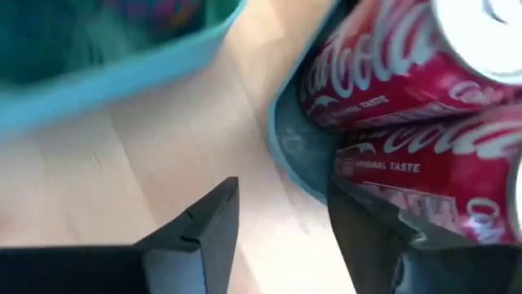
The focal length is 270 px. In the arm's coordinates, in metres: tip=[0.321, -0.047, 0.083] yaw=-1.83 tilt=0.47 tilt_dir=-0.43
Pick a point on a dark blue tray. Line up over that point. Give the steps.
Dark blue tray: at (287, 155)
Where the gripper would land: (263, 184)
Gap right in the image ≈ 0.017 m
Gap up in the image ≈ 0.021 m
Image right, in the arm's axes = (cos(yaw), sin(yaw)) = (cos(-1.83), sin(-1.83)) = (-0.256, -0.967)
Image up, in the arm's axes = (-sin(yaw), cos(yaw)) = (0.967, -0.256)
Move = gap right * image right + gap up * image up = 0.017 * (-0.256, -0.967) + 0.021 * (0.967, -0.256) = (0.016, -0.022) m
New position = tip + move = (0.321, -0.047) + (0.016, -0.022) = (0.337, -0.069) m
Distance to move = sqrt(0.016^2 + (-0.022)^2) = 0.027 m
Lined up before moving (within 0.02 m)? 0.027 >= 0.02, so no
